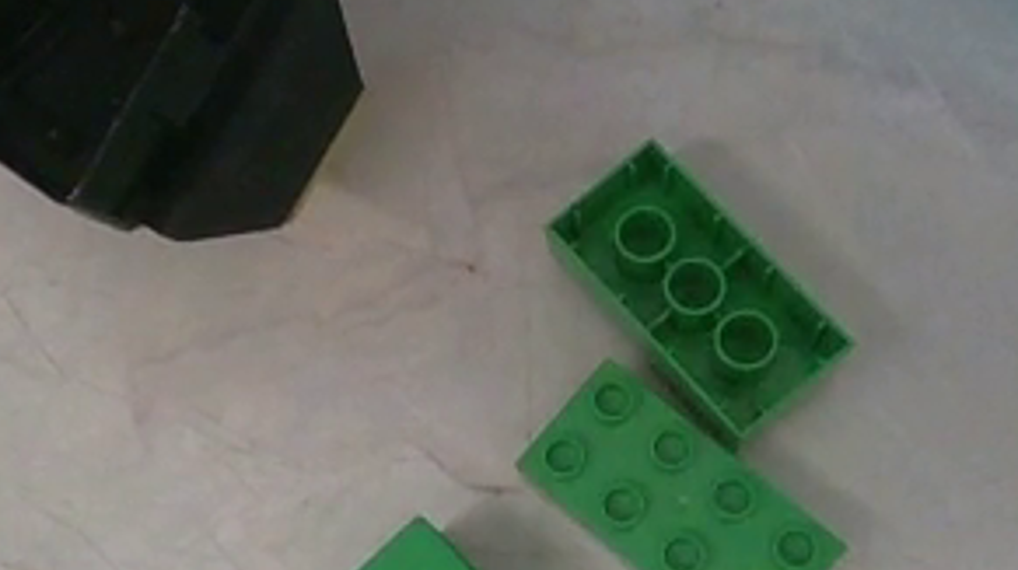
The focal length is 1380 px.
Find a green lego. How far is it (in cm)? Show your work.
Position in the image: (736, 554)
Edge pixels: (634, 565), (727, 451)
Size in the image = √((727 − 634)² + (565 − 451)²) = 147 px
Actual size ≈ 3.1 cm
Depth = focal length × actual size / size in the image = 1380 × 3.1 / 147 = 29.1 cm
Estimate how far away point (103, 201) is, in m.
0.25
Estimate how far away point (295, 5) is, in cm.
27.3
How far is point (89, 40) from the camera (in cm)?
25.1
